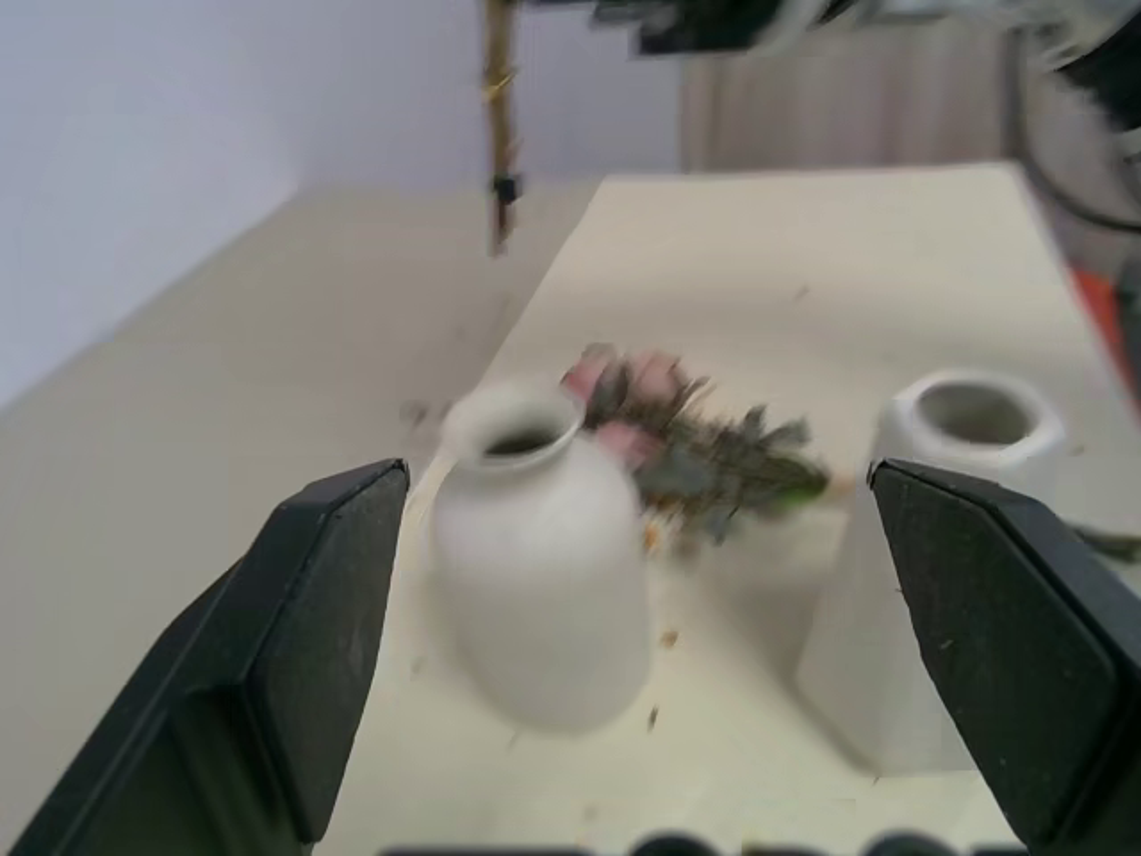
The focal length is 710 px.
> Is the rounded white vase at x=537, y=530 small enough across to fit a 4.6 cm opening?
no
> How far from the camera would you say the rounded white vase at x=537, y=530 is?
approximately 22.5 cm
